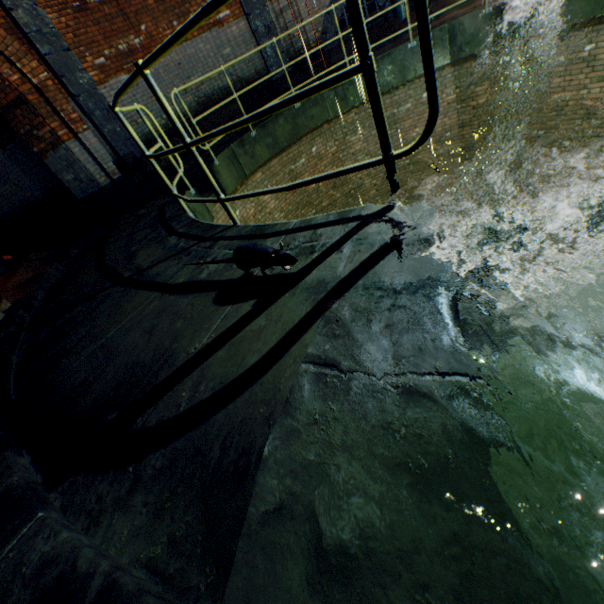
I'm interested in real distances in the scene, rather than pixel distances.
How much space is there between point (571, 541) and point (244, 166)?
23.9 feet

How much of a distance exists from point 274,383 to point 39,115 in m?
8.82

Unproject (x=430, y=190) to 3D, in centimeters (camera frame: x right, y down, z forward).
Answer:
(391, -339, 916)

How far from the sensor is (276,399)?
1.13 meters

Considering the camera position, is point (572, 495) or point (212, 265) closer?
point (572, 495)

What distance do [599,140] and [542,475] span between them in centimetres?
845

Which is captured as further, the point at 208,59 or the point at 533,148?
the point at 208,59

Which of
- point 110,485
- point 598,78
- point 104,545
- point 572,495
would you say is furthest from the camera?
point 598,78

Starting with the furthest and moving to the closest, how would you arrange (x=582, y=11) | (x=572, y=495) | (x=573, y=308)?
1. (x=582, y=11)
2. (x=573, y=308)
3. (x=572, y=495)

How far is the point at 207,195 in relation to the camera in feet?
20.0

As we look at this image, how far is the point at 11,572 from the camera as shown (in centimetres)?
92

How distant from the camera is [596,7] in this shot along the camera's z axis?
493 cm

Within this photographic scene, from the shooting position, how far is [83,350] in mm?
2104

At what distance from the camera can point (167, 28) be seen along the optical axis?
26.7 feet

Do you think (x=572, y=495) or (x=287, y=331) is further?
(x=287, y=331)

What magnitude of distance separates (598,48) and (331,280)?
25.6 ft

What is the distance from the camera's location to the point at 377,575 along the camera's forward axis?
0.71m

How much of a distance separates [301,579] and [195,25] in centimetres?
237

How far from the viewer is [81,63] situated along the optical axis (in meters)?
7.08

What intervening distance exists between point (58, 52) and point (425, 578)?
1013cm

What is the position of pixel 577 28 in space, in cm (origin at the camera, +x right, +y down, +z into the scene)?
(498, -494, 546)

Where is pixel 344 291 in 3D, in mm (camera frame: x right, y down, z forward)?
(204, -52, 1438)

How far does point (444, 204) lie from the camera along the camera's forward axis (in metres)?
9.35
